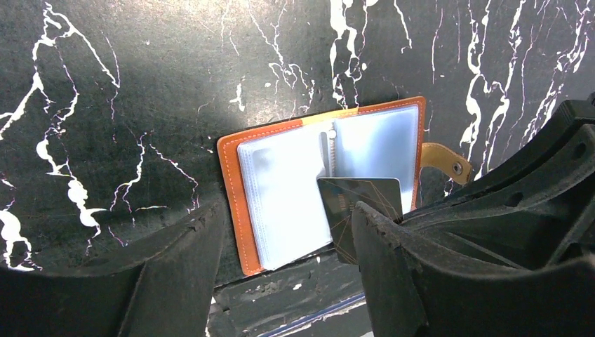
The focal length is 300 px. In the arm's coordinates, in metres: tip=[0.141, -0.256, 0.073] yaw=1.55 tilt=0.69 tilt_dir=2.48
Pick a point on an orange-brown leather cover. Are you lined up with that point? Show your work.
Orange-brown leather cover: pixel (228, 143)
Spot straight below the gripper: (255, 178)
Error right in the image ≈ -0.013 m
Error up in the image ≈ 0.023 m
Image right, in the arm's axes = (cos(yaw), sin(yaw)) = (cos(1.55), sin(1.55)) = (0.021, 1.000)
Image up, in the arm's axes = (-sin(yaw), cos(yaw)) = (-1.000, 0.021)
Move = error right × image right + error up × image up = -0.013 × (0.021, 1.000) + 0.023 × (-1.000, 0.021) = (-0.023, -0.013) m
New position = tip + move = (0.141, -0.256) + (-0.023, -0.013) = (0.118, -0.269) m
Distance to move = √((-0.023)² + (-0.013)²) = 0.026 m
Lined up (within 0.02 m)? 0.026 ≥ 0.02, so no
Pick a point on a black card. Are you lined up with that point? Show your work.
Black card: pixel (344, 191)
Spot straight below the gripper: (255, 178)
Error right in the image ≈ 0.057 m
Error up in the image ≈ -0.014 m
Image right, in the arm's axes = (cos(yaw), sin(yaw)) = (cos(1.55), sin(1.55)) = (0.021, 1.000)
Image up, in the arm's axes = (-sin(yaw), cos(yaw)) = (-1.000, 0.021)
Move = error right × image right + error up × image up = 0.057 × (0.021, 1.000) + (-0.014) × (-1.000, 0.021) = (0.015, 0.057) m
New position = tip + move = (0.141, -0.256) + (0.015, 0.057) = (0.156, -0.199) m
Distance to move = √(0.015² + 0.057²) = 0.059 m
Lined up (within 0.02 m)? 0.059 ≥ 0.02, so no
